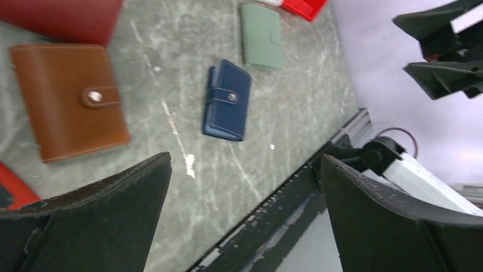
Compared with the silver snap stud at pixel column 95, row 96, does the pale green wallet need the focus ring turned more toward infinity?
Answer: Yes.
Suppose a gust pushed the pale green wallet rightward in the camera's view. Would that bring it nearer to the silver snap stud side to side?
Answer: No.
If every pixel's y were replaced by height minus y, which side would the silver snap stud land on, left or right?
Answer: Left.
In a depth visualization where nearer surfaces are drawn brighter, which would appear brighter, the silver snap stud or the pale green wallet?
Answer: The silver snap stud.
Which of the silver snap stud or the pale green wallet leaves more empty space between itself and the bottom of the image?
Answer: The pale green wallet.
